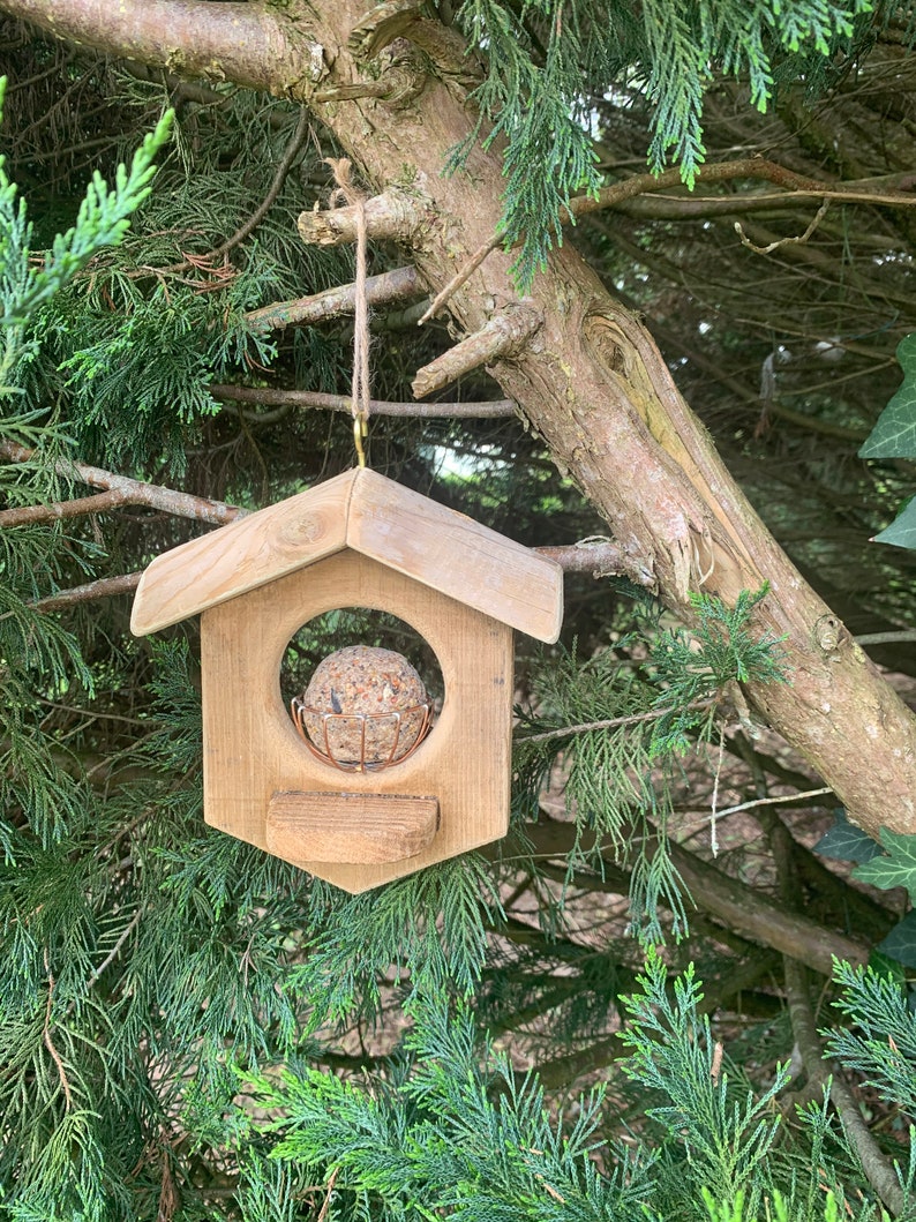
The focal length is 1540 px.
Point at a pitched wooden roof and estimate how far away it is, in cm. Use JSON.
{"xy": [369, 534], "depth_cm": 75.4}
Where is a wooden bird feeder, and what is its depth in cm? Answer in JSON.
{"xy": [339, 575], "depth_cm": 82.2}
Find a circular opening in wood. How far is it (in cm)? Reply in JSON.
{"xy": [360, 688], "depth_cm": 83.4}
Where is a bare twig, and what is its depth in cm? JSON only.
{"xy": [374, 402], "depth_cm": 94.5}
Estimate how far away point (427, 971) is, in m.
0.923
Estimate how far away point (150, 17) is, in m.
0.822
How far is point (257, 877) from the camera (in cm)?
102.0
